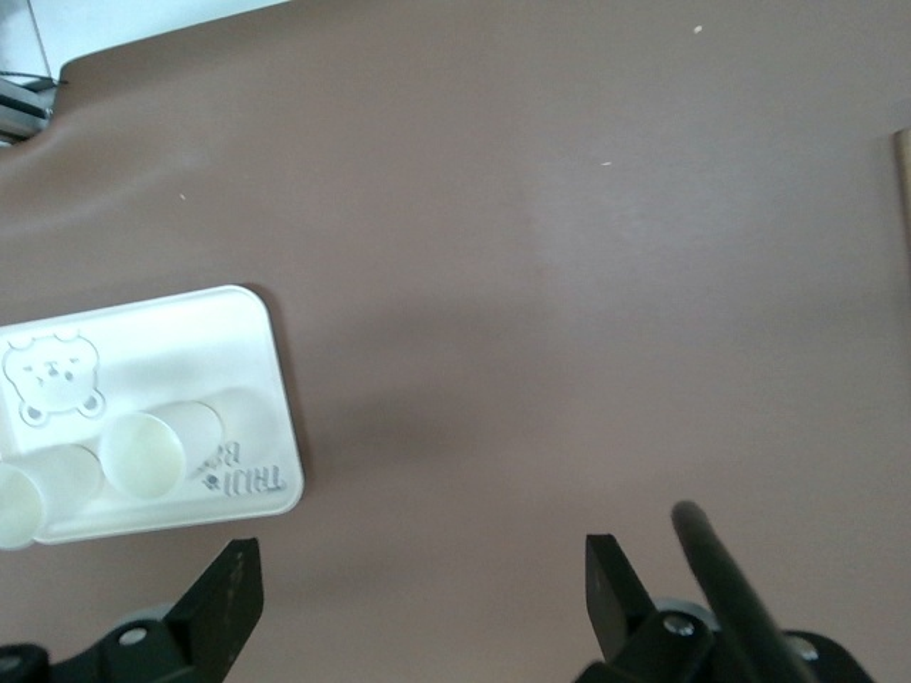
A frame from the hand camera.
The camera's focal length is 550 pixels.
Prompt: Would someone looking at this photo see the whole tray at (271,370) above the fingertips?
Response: Yes.

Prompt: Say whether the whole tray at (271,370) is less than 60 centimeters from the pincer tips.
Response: Yes.

